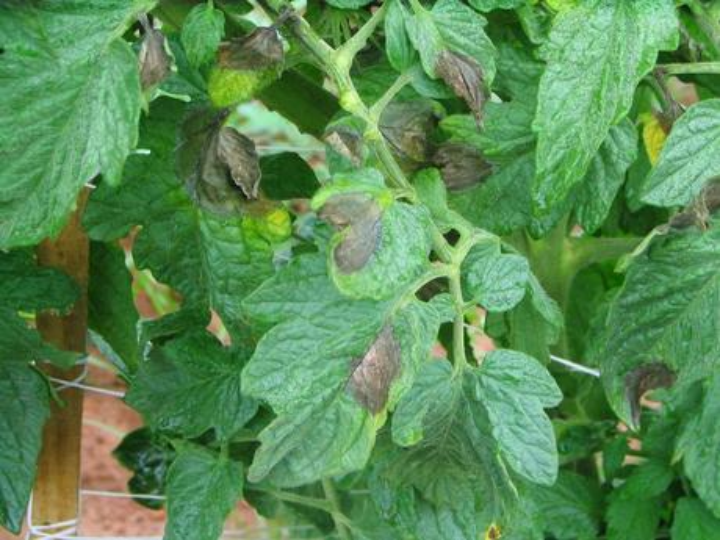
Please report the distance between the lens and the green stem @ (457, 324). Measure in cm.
About 127.4 centimetres.
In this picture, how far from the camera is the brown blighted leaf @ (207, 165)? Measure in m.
About 1.294 metres.
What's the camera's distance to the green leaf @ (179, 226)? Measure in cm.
About 139.6 centimetres.
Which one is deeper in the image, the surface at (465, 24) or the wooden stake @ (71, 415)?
The wooden stake @ (71, 415).
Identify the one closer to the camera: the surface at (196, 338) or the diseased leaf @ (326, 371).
The diseased leaf @ (326, 371).
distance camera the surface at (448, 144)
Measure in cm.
About 135.6 centimetres.
